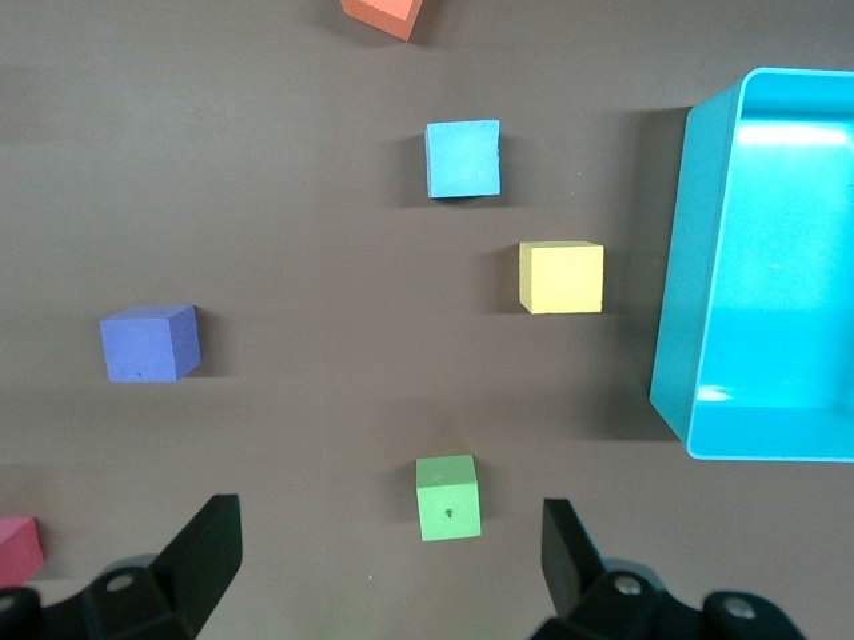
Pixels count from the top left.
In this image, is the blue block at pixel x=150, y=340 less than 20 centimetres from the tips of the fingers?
no
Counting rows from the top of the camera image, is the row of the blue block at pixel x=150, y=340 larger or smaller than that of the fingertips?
smaller
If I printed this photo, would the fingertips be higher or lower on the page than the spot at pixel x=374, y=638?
higher
